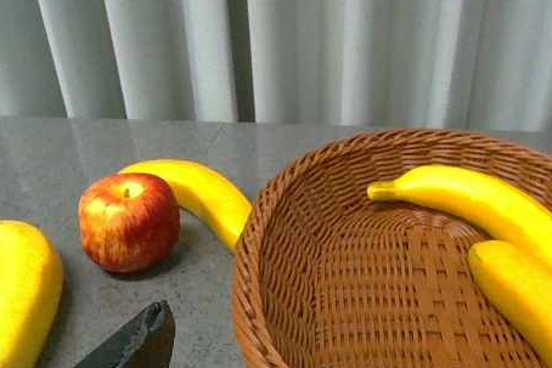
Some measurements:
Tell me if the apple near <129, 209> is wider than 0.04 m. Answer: yes
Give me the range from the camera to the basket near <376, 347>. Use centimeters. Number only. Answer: 28.4
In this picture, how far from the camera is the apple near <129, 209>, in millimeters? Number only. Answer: 335
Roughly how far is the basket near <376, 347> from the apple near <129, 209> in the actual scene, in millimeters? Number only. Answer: 190
